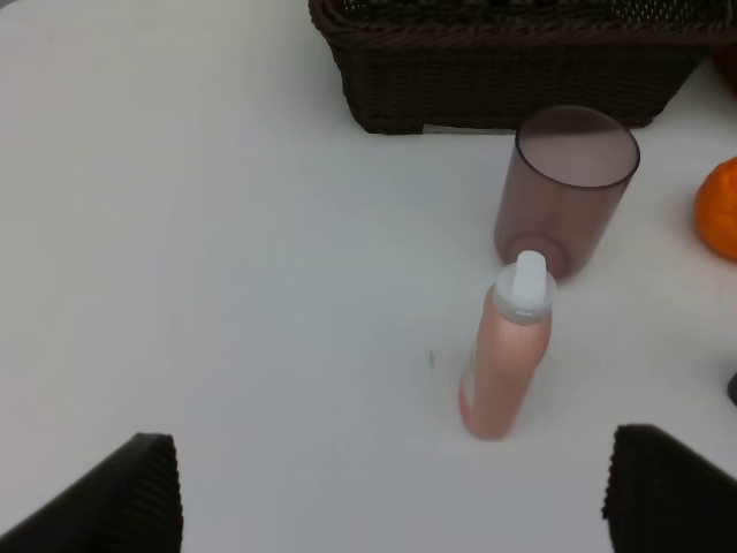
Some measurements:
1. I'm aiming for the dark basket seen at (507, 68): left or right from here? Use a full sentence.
The lateral correction needed for the dark basket seen at (507, 68) is to the right.
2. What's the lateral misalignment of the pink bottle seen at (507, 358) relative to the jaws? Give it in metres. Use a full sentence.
Measured left/right from the fingertips, the pink bottle seen at (507, 358) sits 0.061 metres to the right.
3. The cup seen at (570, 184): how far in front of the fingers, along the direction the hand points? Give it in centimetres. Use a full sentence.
The cup seen at (570, 184) lies ahead of the gripper tips, along the gripper axis, by 26.5 centimetres.
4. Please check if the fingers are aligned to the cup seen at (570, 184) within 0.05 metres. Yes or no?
no
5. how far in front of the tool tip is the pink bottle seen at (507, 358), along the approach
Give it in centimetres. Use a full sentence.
Depth-wise, along the approach, the pink bottle seen at (507, 358) lies in front of the fingers by 19.1 centimetres.
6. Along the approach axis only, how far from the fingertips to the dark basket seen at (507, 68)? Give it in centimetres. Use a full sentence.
Depth-wise, along the approach, the dark basket seen at (507, 68) lies in front of the fingers by 39.3 centimetres.
